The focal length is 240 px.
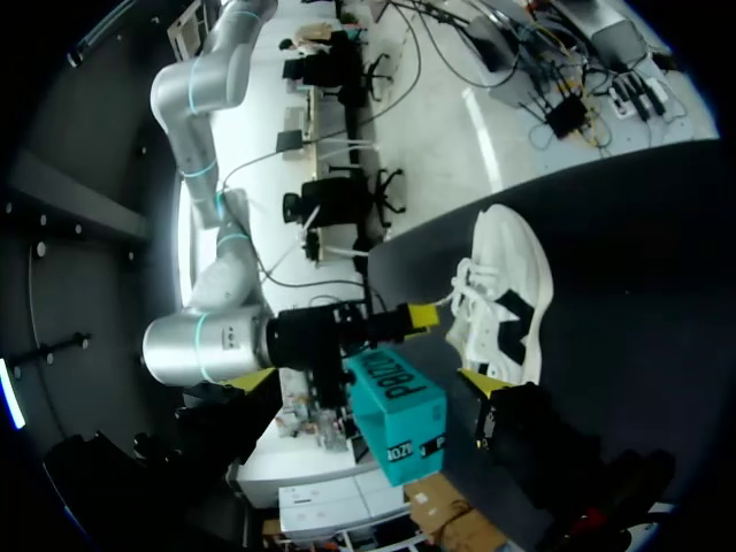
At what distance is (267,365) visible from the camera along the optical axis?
240 millimetres

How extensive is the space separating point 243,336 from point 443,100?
188.3cm

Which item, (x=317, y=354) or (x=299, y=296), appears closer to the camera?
(x=317, y=354)

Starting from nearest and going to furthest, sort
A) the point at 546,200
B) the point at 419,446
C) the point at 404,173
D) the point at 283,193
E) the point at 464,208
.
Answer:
1. the point at 546,200
2. the point at 464,208
3. the point at 419,446
4. the point at 404,173
5. the point at 283,193

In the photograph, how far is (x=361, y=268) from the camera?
122.09 inches

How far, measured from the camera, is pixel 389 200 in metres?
2.484

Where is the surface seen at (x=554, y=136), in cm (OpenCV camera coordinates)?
(76.9, -61.2, 64.8)

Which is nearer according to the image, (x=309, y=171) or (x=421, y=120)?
(x=421, y=120)

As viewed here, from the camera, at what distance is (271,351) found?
242 mm

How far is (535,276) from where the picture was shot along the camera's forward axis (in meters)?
0.236

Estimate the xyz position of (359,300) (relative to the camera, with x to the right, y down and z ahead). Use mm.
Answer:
(-146, 239, 3287)

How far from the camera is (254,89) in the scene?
2.730 meters

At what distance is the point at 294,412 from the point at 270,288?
71.97 inches

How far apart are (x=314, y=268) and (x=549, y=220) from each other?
9.969 feet

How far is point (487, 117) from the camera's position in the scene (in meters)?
1.032

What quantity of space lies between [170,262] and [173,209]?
66.6 centimetres

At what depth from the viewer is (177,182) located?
2.189 metres

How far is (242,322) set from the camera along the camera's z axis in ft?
0.774

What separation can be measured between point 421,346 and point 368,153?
9.588 feet

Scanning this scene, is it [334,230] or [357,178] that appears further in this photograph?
[334,230]

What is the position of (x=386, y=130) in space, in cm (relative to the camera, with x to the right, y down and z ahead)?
(18.4, -167.4, 228.5)

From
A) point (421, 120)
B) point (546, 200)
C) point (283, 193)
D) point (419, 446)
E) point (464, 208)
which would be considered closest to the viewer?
point (546, 200)

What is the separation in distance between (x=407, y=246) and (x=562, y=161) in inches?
31.05
